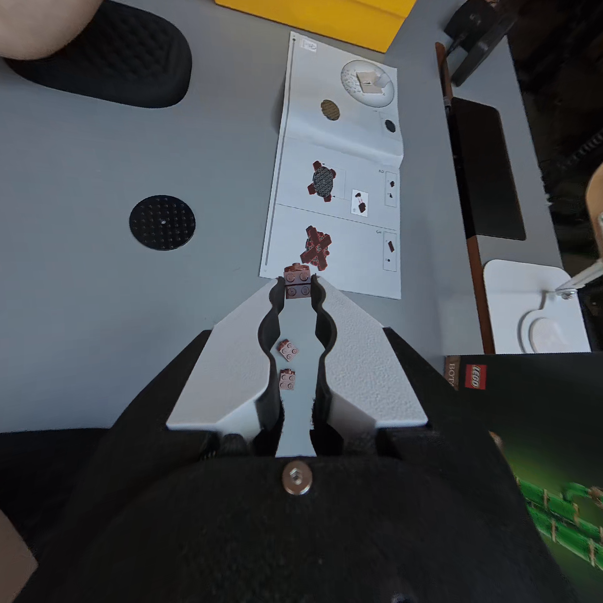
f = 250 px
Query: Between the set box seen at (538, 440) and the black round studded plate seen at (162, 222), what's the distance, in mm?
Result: That's roughly 389 millimeters.
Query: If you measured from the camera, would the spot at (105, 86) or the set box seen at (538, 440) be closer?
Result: Pretty sure it's the set box seen at (538, 440).
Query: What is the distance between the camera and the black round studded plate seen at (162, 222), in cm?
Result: Roughly 27.1 centimeters.
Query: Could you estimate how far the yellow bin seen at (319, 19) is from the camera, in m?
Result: Looks like 0.368 meters.
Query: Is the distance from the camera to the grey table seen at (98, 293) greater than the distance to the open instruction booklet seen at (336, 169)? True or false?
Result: False.
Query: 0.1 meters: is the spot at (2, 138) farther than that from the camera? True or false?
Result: True.
